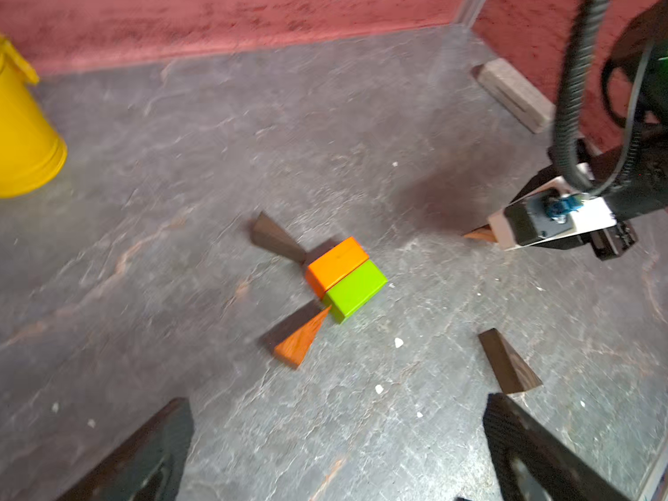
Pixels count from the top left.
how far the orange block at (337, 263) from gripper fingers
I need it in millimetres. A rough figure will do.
That's about 214 mm.
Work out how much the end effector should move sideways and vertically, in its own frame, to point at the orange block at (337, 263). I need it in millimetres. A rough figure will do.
The gripper should go 1 mm to the left and 70 mm down.
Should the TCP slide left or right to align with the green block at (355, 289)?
Right!
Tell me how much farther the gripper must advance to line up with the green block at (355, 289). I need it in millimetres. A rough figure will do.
183 mm from the fingertips.
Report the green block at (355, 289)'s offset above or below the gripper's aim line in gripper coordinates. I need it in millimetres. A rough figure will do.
The up/down move of the end effector in its own frame that lines it up with the green block at (355, 289) is 88 mm down.
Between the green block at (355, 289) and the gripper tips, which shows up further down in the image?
In the image, the gripper tips appear further down.
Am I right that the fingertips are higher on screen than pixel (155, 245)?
No.
